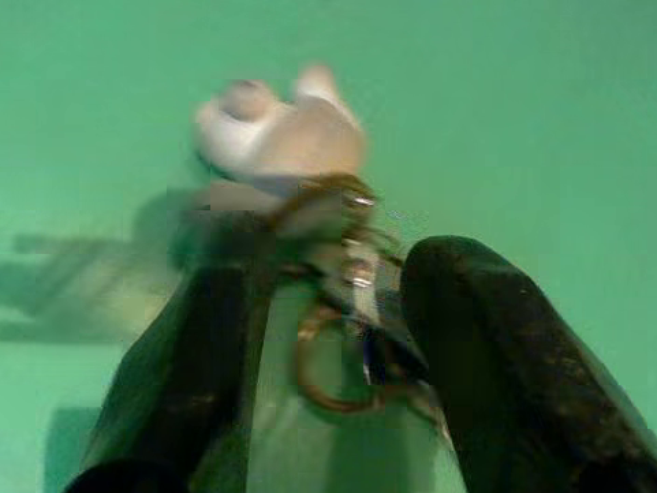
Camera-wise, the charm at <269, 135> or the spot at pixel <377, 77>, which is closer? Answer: The charm at <269, 135>
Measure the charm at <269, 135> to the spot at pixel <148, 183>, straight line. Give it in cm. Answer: 3.0 cm
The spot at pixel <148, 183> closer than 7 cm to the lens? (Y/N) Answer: N
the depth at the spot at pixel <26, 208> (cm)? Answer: 11.7 cm
